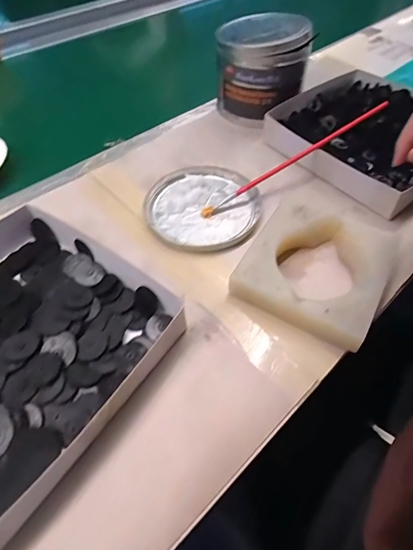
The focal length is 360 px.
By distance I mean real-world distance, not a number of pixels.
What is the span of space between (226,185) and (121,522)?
13.16 inches

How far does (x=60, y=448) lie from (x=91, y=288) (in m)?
0.13

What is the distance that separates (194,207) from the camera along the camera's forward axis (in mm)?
414

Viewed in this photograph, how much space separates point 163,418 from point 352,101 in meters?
0.46

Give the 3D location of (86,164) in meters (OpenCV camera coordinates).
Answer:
(-0.157, -0.146, 0.469)

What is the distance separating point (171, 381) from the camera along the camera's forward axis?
0.29 meters

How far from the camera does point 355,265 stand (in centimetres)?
34.7

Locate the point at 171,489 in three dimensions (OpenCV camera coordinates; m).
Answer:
(-0.022, 0.140, 0.256)

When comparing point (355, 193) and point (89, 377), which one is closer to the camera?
point (89, 377)

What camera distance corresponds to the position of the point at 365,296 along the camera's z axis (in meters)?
0.31

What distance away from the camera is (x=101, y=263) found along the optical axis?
1.162 feet

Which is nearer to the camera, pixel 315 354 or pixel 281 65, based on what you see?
pixel 315 354

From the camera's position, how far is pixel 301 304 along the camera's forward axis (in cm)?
30.9

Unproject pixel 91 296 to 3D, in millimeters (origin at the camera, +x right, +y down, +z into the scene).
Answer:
(-103, 18, 335)

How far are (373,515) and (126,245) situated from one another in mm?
365

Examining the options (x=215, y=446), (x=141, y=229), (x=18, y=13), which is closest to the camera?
(x=215, y=446)

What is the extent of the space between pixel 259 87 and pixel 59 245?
0.32 metres

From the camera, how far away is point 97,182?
0.44 meters

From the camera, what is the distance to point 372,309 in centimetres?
29.7

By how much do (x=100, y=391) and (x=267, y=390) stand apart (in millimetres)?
128

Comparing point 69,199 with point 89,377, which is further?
point 69,199

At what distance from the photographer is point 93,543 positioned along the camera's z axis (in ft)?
0.80

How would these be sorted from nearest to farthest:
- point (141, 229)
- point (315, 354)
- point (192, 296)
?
point (315, 354) → point (192, 296) → point (141, 229)
